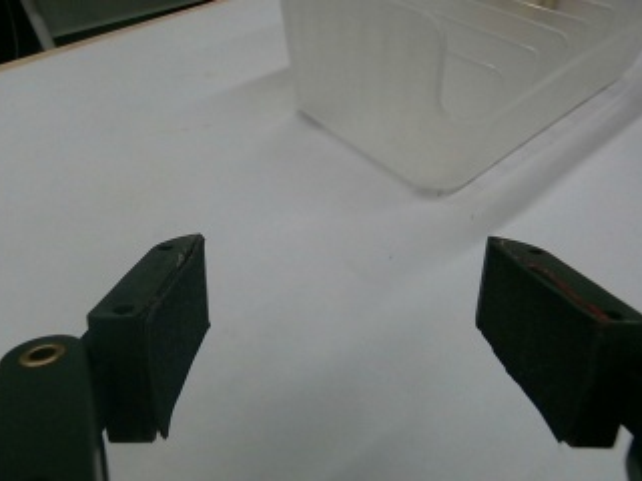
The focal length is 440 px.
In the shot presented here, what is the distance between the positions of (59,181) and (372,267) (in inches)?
7.44

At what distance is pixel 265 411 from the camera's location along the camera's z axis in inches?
6.32

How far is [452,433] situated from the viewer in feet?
0.51

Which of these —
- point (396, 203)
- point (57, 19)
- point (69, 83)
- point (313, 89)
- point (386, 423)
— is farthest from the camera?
point (57, 19)

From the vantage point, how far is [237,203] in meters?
0.23

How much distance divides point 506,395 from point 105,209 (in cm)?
21.2

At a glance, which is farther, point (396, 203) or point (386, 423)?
point (396, 203)

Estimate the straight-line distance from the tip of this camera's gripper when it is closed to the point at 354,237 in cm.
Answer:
10.5

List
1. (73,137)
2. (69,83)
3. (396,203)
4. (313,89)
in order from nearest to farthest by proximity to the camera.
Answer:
(396,203) < (313,89) < (73,137) < (69,83)

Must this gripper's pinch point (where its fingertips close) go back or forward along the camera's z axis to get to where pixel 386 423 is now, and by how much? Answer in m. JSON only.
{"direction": "forward", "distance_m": 0.044}

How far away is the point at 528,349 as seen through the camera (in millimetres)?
86

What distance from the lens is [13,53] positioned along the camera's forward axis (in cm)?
143.0

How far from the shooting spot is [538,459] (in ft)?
0.49

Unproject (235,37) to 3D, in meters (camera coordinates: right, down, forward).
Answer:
(-0.074, -0.177, 0.374)

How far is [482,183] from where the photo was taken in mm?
244

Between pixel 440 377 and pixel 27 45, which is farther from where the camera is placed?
pixel 27 45

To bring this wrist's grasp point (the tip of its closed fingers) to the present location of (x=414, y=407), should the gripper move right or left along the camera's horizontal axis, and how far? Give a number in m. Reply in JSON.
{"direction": "right", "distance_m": 0.030}

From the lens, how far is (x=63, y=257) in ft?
0.69

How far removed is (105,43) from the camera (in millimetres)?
370

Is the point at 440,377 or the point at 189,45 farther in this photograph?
the point at 189,45

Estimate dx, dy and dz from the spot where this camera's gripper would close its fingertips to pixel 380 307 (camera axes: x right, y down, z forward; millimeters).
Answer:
(21, 22, 77)

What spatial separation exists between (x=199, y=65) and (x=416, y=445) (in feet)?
1.01

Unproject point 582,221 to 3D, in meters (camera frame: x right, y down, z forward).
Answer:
(0.132, -0.010, 0.225)

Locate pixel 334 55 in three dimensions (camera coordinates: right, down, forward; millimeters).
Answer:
(6, -95, 223)

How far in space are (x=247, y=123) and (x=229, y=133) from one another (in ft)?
0.05

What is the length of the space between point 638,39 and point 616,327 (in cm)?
30.2

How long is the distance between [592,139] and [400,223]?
0.14 m
